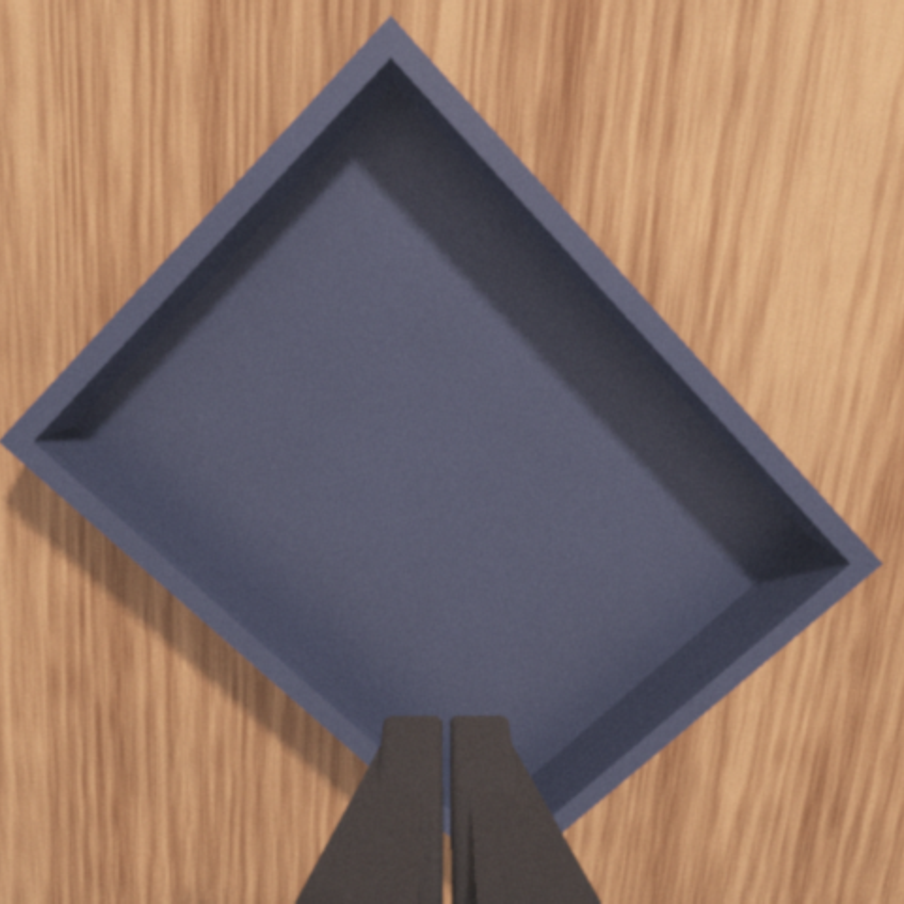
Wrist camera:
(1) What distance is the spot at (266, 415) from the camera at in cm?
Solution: Close to 26.7 centimetres.
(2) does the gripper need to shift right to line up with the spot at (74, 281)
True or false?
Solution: false
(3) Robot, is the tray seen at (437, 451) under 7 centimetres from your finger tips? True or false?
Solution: false
